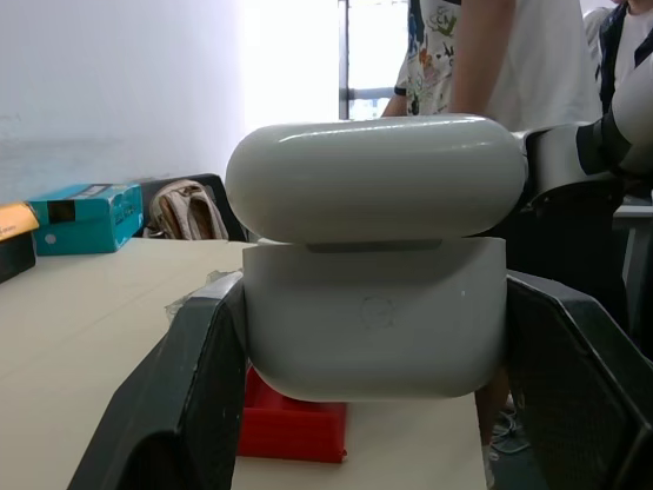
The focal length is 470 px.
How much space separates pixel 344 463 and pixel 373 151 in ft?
0.895

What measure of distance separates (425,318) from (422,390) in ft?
0.044

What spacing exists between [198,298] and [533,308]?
0.193ft

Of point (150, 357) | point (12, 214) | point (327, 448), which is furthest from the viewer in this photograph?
point (12, 214)

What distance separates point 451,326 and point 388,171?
0.100 ft

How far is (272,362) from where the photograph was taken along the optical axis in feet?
0.289

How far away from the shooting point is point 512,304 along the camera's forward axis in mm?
87

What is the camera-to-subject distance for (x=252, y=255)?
89 mm

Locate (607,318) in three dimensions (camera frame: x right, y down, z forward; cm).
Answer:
(4.2, 1.1, 7.0)

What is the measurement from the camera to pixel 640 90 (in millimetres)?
283

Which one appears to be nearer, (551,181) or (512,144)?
(512,144)

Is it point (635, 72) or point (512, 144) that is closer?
point (512, 144)

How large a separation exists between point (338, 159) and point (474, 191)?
0.022 m

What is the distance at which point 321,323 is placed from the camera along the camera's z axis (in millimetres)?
87

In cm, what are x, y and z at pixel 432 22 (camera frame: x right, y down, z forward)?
(19.9, -42.1, 89.2)

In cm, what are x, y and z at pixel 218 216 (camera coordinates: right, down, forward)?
(-32.3, -8.3, 137.2)

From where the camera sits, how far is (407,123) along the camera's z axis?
0.249 feet

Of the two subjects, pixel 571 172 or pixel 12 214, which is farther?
pixel 12 214

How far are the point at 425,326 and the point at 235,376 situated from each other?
3.5cm

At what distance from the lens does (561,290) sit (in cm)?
8.0

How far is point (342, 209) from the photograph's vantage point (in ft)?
0.247

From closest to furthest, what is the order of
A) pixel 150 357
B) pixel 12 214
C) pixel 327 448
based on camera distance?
pixel 150 357 < pixel 327 448 < pixel 12 214

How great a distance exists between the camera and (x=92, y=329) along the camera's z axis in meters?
0.510
